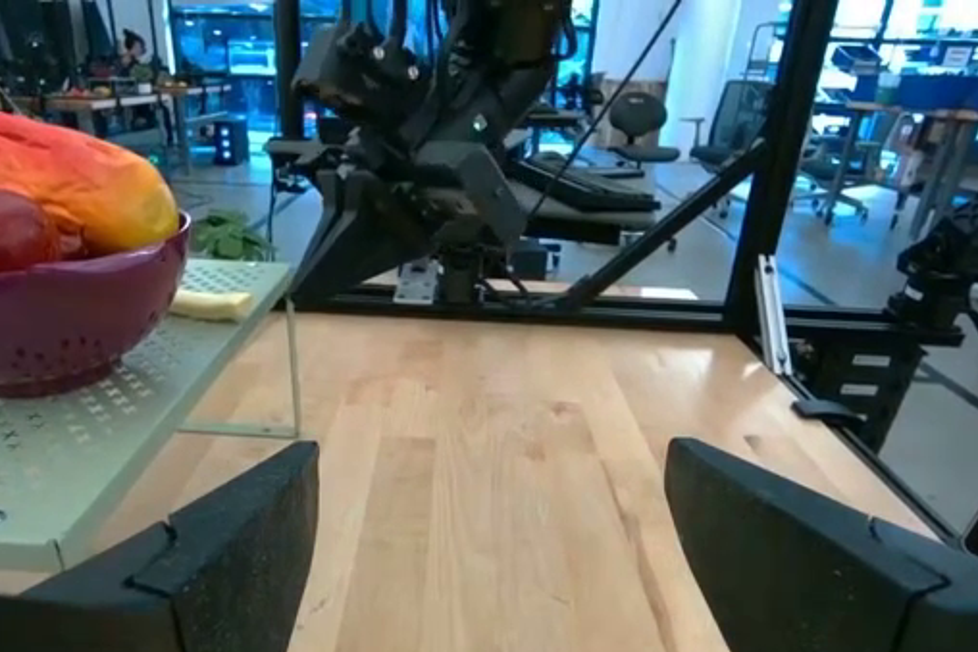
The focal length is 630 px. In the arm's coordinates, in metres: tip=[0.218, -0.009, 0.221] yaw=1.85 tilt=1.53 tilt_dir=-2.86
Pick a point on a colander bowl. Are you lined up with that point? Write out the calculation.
Colander bowl: at (24, 329)
Going straight down, the gripper lands: below the picture
Offset right in the picture ≈ -0.163 m
Offset up in the picture ≈ 0.124 m
Picture right, in the arm's axes = (cos(yaw), sin(yaw)) = (cos(1.85), sin(1.85)) = (-0.276, 0.961)
Picture up, in the arm's axes = (-sin(yaw), cos(yaw)) = (-0.961, -0.276)
Move = offset right · picture right + offset up · picture up = -0.163 · (-0.276, 0.961) + 0.124 · (-0.961, -0.276) = (-0.074, -0.191) m
Target = tip + move = (0.218, -0.009) + (-0.074, -0.191) = (0.144, -0.200) m
Distance to move = √((-0.074)² + (-0.191)²) = 0.205 m
Lined up (within 0.02 m)? 0.205 ≥ 0.02, so no
